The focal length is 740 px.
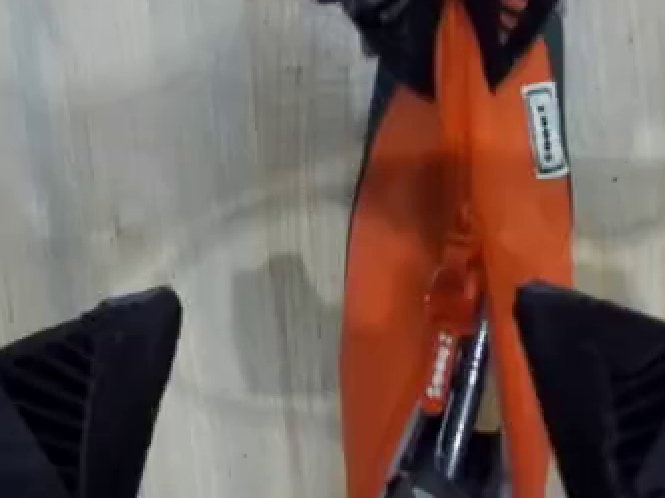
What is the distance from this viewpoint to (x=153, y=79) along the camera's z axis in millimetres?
349

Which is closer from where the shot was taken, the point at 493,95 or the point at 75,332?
the point at 75,332

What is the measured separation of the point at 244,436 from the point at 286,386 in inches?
1.39

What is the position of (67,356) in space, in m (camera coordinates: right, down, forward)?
(-0.056, 0.023, 0.156)

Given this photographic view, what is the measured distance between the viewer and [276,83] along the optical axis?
13.49 inches

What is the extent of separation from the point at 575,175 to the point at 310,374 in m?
0.16

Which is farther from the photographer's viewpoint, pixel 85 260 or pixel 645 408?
pixel 85 260

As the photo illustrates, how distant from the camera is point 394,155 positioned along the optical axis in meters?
0.28

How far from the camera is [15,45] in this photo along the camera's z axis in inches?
13.99

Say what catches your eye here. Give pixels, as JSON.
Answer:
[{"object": "silvery pen", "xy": [457, 416]}]

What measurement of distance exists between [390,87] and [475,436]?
155mm

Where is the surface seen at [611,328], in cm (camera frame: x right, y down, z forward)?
(5.9, 1.7, 15.5)

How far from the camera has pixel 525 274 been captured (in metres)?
0.26

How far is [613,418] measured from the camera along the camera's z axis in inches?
5.23

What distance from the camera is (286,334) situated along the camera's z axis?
361 millimetres

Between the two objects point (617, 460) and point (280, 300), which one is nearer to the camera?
point (617, 460)

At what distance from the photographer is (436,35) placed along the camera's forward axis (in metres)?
0.25

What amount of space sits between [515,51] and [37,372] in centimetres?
18.1
